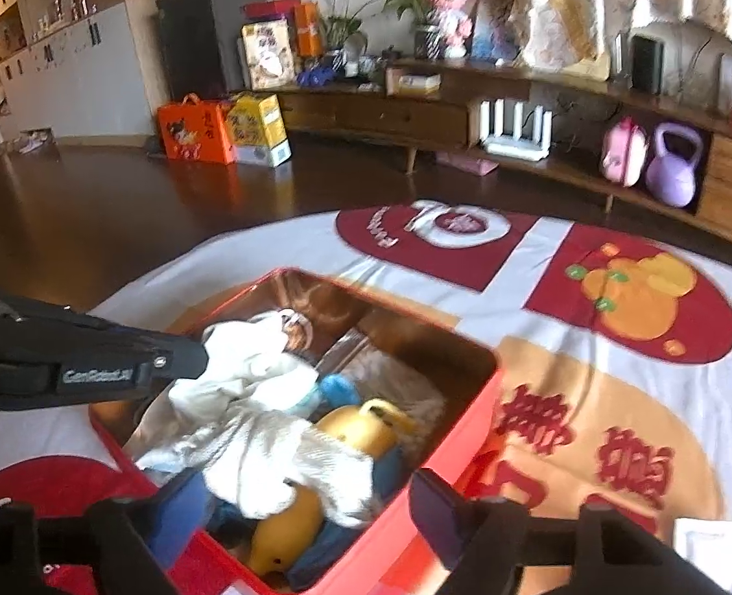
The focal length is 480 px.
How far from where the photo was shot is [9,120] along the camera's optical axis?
364.6cm

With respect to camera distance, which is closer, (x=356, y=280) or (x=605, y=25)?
(x=356, y=280)

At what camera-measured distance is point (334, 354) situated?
32.7 centimetres

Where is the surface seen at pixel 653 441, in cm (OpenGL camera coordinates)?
(20.4, -9.1, -28.4)

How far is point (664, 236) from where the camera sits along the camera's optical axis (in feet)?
4.716

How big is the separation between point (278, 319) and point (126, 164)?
267.2 cm

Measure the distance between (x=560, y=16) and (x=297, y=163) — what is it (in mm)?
1293

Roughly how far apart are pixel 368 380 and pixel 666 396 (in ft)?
0.771

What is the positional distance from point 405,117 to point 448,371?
165.2cm

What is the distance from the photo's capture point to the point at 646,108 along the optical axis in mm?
1299

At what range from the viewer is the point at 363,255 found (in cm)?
49.0

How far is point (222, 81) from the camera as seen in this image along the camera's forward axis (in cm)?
210.7

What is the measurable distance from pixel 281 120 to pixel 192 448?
2041mm

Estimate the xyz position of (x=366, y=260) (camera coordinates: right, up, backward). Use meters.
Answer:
(0.000, 0.037, -0.480)

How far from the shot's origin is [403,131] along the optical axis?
5.959 ft

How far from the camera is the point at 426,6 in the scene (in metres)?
1.682

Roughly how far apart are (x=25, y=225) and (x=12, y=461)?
2345 millimetres

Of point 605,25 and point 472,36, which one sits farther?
point 472,36

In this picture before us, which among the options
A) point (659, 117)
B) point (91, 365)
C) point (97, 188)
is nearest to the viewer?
point (91, 365)

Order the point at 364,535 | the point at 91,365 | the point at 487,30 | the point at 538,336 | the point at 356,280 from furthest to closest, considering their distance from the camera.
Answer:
the point at 487,30
the point at 356,280
the point at 538,336
the point at 364,535
the point at 91,365

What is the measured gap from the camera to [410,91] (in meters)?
1.731

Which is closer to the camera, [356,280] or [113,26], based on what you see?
[356,280]

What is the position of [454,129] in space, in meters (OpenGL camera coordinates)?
(0.336, 0.624, -1.703)
